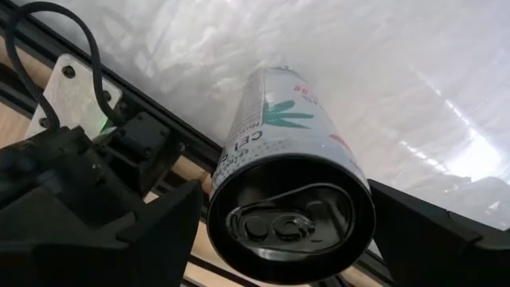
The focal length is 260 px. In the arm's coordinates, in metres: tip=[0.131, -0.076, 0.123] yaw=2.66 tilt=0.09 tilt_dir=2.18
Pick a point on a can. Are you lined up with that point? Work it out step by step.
Can: pixel (291, 214)
Where the gripper would land: (281, 191)
Offset right in the picture ≈ 0.001 m
Offset up in the picture ≈ 0.000 m
Picture right, in the arm's axes = (cos(yaw), sin(yaw)) = (cos(2.66), sin(2.66)) = (-0.886, 0.463)
Picture up, in the arm's axes = (-sin(yaw), cos(yaw)) = (-0.463, -0.886)
Move = offset right · picture right + offset up · picture up = 0.001 · (-0.886, 0.463) + 0.000 · (-0.463, -0.886) = (-0.001, 0.000) m
New position = tip + move = (0.131, -0.076) + (-0.001, 0.000) = (0.130, -0.076) m
Distance to move = √((-0.001)² + 0.000²) = 0.001 m
Lined up (within 0.02 m)? 0.001 < 0.02, so yes
